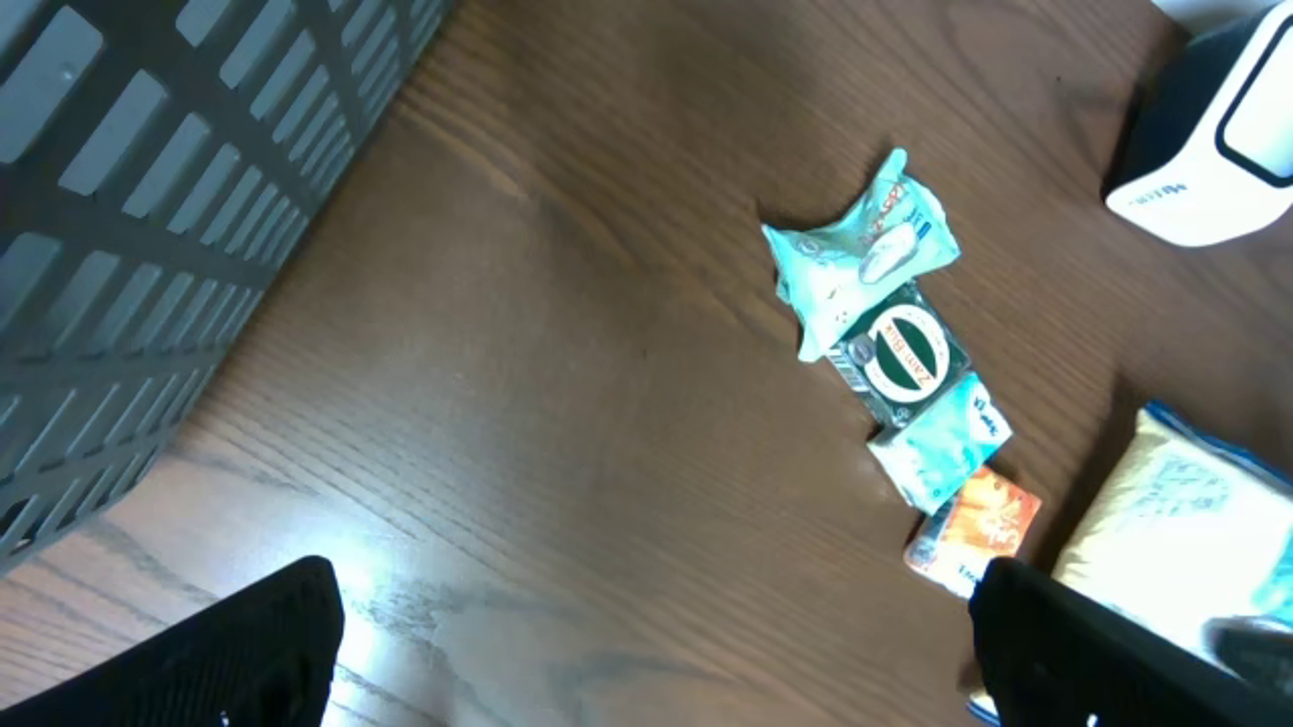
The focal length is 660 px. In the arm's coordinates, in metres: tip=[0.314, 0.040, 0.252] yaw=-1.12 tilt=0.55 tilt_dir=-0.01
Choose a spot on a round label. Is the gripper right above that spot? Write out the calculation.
Round label: at (910, 364)
Going straight down, the gripper lands at: (518, 442)
Error right in the image ≈ 0.217 m
Error up in the image ≈ 0.046 m
Image right, in the arm's axes = (cos(yaw), sin(yaw)) = (cos(-1.12), sin(-1.12)) = (0.436, -0.900)
Image up, in the arm's axes = (-sin(yaw), cos(yaw)) = (0.900, 0.436)
Move = error right × image right + error up × image up = 0.217 × (0.436, -0.900) + 0.046 × (0.900, 0.436) = (0.136, -0.175) m
New position = tip + move = (0.314, 0.040) + (0.136, -0.175) = (0.450, -0.135) m
Distance to move = √(0.136² + (-0.175)²) = 0.222 m
Lined up (within 0.02 m)? 0.222 ≥ 0.02, so no
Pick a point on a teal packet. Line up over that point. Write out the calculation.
Teal packet: at (845, 261)
Going straight down, the gripper lands at: (518, 442)
Error right in the image ≈ 0.169 m
Error up in the image ≈ 0.101 m
Image right, in the arm's axes = (cos(yaw), sin(yaw)) = (cos(-1.12), sin(-1.12)) = (0.436, -0.900)
Image up, in the arm's axes = (-sin(yaw), cos(yaw)) = (0.900, 0.436)
Move = error right × image right + error up × image up = 0.169 × (0.436, -0.900) + 0.101 × (0.900, 0.436) = (0.165, -0.108) m
New position = tip + move = (0.314, 0.040) + (0.165, -0.108) = (0.479, -0.068) m
Distance to move = √(0.165² + (-0.108)²) = 0.197 m
Lined up already (within 0.02 m)? 0.197 ≥ 0.02, so no
